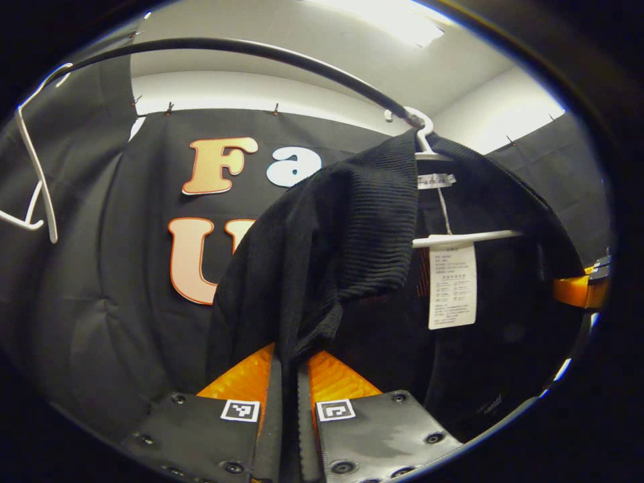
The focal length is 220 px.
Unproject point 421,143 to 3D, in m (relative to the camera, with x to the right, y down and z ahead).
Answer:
(0.113, -0.120, 0.194)

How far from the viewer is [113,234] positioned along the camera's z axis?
19.41 inches

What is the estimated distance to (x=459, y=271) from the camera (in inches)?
6.36

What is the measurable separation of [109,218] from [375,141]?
1.266 m

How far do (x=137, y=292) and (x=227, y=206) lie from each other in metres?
0.491

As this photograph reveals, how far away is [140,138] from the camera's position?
0.626 metres

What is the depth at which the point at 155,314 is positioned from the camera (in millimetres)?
539

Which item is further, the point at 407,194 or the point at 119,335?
the point at 119,335

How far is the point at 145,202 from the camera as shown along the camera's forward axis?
0.598 metres

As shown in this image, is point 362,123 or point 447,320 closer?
point 447,320

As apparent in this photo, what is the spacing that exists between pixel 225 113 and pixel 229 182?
0.527 meters

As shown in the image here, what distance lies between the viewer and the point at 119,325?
1.404 ft

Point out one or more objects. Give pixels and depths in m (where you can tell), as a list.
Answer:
- white hanger (467,236)
- rail (263,51)
- black garment (370,221)
- paper tag (452,285): 0.161 m
- empty hanger (36,167)

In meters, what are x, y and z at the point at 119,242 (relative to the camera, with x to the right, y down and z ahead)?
(-0.711, 0.000, 0.507)

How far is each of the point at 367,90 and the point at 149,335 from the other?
0.929 metres

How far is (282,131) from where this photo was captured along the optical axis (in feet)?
2.814

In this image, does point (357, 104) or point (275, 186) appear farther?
point (357, 104)

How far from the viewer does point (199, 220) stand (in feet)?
2.080
